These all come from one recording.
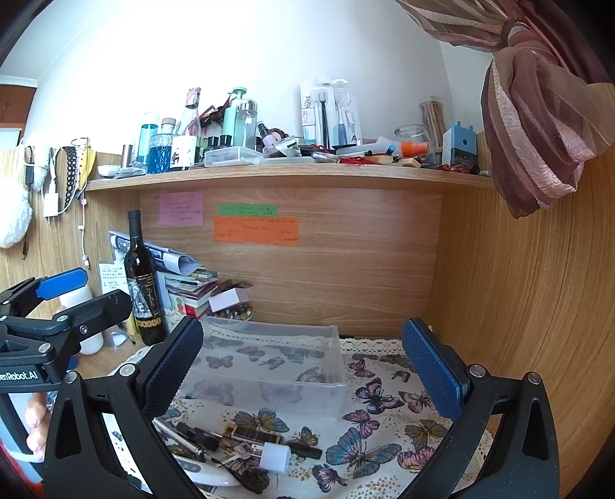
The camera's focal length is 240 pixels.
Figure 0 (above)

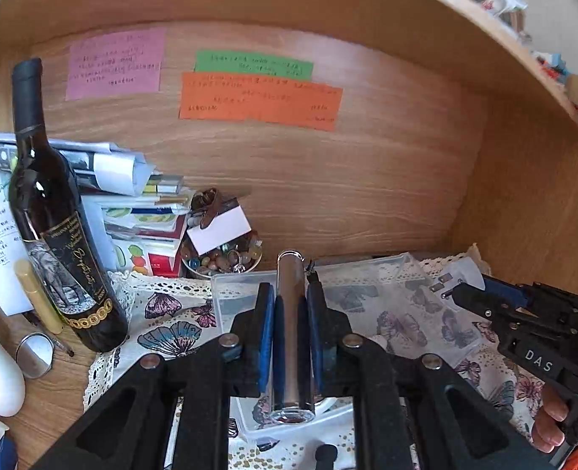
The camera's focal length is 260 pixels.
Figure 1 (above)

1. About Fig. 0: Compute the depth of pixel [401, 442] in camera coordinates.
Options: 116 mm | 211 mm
211 mm
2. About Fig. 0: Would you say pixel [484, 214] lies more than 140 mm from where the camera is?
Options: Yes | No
Yes
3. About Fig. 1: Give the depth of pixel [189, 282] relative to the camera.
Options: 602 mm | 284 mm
284 mm
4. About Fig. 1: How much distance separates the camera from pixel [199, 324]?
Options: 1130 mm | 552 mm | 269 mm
269 mm
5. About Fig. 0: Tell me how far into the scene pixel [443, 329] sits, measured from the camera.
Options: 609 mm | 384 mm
384 mm
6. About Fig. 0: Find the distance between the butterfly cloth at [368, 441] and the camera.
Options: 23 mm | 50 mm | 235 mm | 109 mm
235 mm
